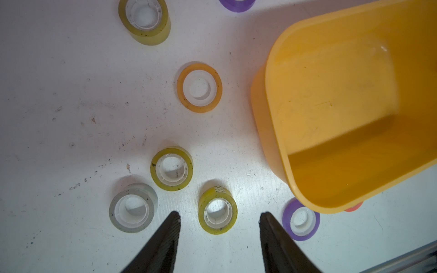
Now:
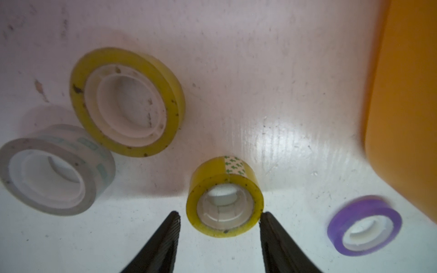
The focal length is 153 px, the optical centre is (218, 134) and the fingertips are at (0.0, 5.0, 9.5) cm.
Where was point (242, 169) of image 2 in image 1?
[223, 190]
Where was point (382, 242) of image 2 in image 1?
[314, 227]
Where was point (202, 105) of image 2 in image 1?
[201, 163]
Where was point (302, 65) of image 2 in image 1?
[240, 140]
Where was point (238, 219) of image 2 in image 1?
[226, 220]
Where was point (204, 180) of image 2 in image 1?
[206, 198]
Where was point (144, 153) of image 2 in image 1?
[178, 188]
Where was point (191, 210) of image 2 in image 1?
[201, 218]
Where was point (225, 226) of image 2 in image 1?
[220, 226]
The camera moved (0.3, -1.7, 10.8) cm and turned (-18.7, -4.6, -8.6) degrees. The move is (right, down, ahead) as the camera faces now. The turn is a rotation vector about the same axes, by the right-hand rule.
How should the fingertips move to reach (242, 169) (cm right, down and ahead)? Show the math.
In image 1: (223, 190)
Lens distortion: small, but non-square pixels can throw off triangulation
Estimated depth ≈ 9.2 cm
Right of the camera ≈ 1.4 cm
Down from the camera ≈ 1.9 cm
From the fingertips = (right, down, depth) − fingertips = (1.4, 1.9, 9.2) − (0.0, 5.0, 9.5) = (1.4, -3.1, -0.3) cm
Would closing now pinch that exact spot? no
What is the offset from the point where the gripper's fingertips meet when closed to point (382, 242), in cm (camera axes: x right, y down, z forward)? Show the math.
In image 1: (314, 227)
Lens distortion: small
With the camera's turn undone = (314, 227) rotated by (18.7, 4.6, 8.6) degrees = (306, 183)
Parallax in x = 306 − 382 = -76 px
Pixels from centre = 306 − 218 = 88 px
Depth = (focal length × move right − pixels from centre × move ahead) / parallax = (153 × 0.3 − 88 × 10.8) / (-76) = (45.9 − 950.4) / (-76) = -904.5 / (-76) = 11.9 cm
Right of the camera ≈ 12.8 cm
Down from the camera ≈ 7.9 cm
From the fingertips = (right, down, depth) − fingertips = (12.8, 7.9, 11.9) − (0.0, 5.0, 9.5) = (12.8, 2.9, 2.4) cm
Would closing now pinch that exact spot? no
